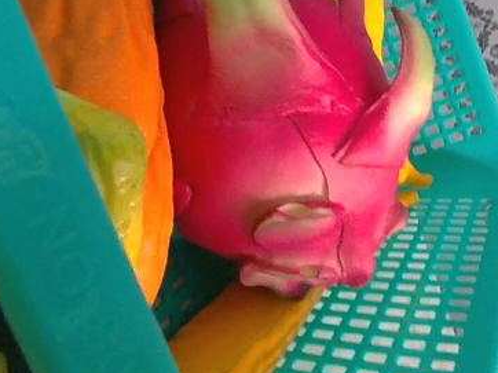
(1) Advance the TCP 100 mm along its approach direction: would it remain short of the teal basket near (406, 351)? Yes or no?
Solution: no
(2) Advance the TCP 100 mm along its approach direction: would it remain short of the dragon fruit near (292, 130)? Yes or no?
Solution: no
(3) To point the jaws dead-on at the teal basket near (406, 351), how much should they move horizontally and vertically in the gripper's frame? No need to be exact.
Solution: right 36 mm, then down 110 mm
